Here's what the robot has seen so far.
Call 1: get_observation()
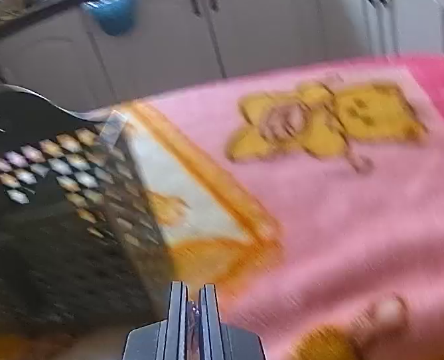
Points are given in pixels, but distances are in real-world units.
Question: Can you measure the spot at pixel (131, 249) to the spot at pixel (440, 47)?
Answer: About 83cm apart.

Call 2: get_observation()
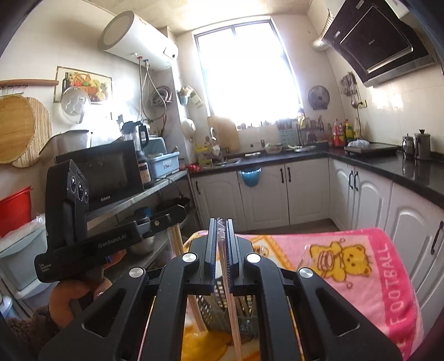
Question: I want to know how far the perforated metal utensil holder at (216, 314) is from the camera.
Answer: Estimated at 24cm.

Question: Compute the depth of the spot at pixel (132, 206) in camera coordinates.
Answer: 125cm, roughly.

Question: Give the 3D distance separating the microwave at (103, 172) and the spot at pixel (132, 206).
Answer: It's about 73cm.

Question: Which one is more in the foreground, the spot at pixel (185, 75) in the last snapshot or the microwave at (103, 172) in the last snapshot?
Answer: The microwave at (103, 172) in the last snapshot is nearer.

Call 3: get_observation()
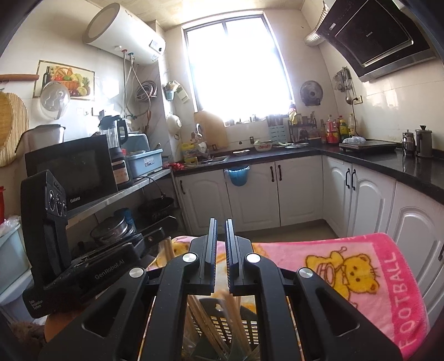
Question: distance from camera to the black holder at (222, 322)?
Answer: Around 19cm.

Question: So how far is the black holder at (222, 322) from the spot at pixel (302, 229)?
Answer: I'd say 137cm.

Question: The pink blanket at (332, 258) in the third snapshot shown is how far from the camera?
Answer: The depth is 36cm.

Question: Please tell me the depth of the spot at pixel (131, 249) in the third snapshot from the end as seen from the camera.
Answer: The spot at pixel (131, 249) in the third snapshot from the end sits about 22cm away.

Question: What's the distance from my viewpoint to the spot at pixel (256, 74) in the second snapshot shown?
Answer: Its depth is about 176cm.

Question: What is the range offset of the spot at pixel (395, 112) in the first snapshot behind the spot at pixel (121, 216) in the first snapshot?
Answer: It's 19cm farther away.

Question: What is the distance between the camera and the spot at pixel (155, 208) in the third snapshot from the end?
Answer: Around 36cm.

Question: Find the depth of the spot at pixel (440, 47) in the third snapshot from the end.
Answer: Maybe 77cm.

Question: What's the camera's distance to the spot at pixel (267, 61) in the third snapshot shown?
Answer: Close to 161cm.

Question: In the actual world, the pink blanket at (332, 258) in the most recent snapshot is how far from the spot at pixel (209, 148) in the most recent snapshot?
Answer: It comes to 161cm.

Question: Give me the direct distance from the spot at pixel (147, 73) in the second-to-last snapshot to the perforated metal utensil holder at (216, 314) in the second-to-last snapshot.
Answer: They're about 178cm apart.

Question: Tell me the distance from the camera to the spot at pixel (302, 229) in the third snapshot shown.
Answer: It's 134cm away.

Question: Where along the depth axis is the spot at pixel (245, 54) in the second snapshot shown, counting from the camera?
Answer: That's 173cm.

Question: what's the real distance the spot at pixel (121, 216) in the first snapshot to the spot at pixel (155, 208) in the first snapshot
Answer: Roughly 15cm.

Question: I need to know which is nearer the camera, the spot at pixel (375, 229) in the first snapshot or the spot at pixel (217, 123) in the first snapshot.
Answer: Pretty sure it's the spot at pixel (375, 229) in the first snapshot.

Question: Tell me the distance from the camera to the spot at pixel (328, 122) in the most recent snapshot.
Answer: Looks like 130cm.

